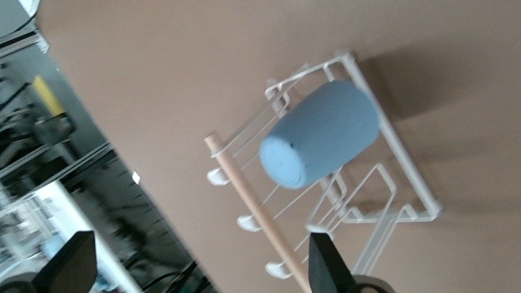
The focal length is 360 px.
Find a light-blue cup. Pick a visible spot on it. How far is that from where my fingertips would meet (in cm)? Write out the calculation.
Where the fingertips would meet: pixel (202, 253), depth ≈ 16.4 cm
Light-blue cup: pixel (332, 124), depth ≈ 31.7 cm
Ahead = object depth − fingertip depth = 31.7 − 16.4 = 15.3 cm
Right of the fingertips ≈ 10.5 cm
Down from the fingertips ≈ -5.6 cm
Straight-line distance = √(ahead² + right² + down²) = √(15.3² + 10.5² + (-5.6)²) = 19.4 cm
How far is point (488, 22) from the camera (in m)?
0.301
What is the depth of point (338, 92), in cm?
33.8
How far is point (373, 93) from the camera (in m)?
0.404
